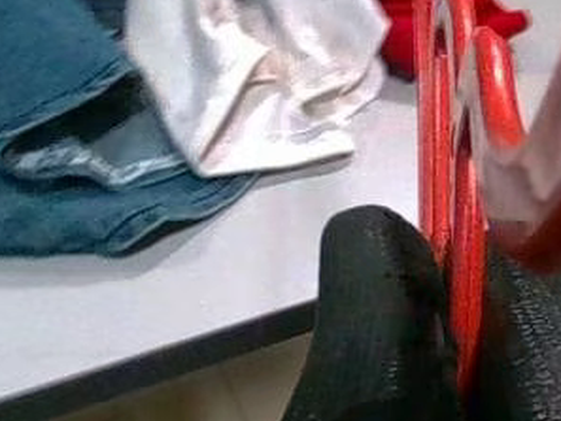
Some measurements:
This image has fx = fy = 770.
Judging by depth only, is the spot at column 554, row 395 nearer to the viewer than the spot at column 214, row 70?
Yes
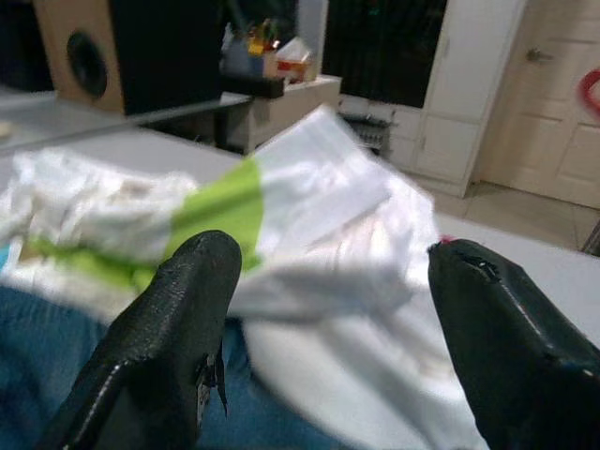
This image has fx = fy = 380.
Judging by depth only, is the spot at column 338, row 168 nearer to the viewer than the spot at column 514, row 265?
No
